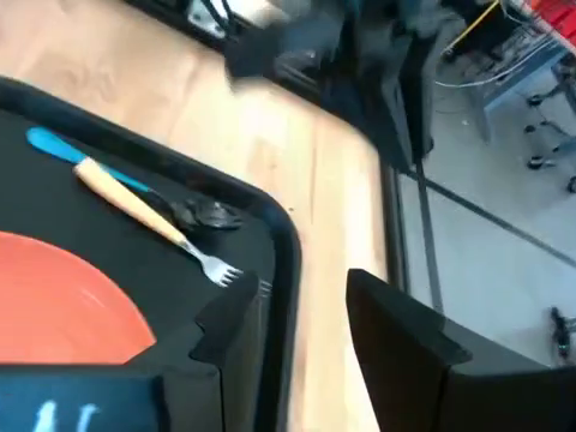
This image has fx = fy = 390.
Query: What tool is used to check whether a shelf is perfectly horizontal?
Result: A spirit level
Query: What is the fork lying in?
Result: A black tray
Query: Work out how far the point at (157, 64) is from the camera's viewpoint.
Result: 0.443 m.
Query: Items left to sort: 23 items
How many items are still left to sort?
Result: 23 items
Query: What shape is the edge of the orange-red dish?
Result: Rounded
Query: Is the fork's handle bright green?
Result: No, the fork's handle is a light wood colour.
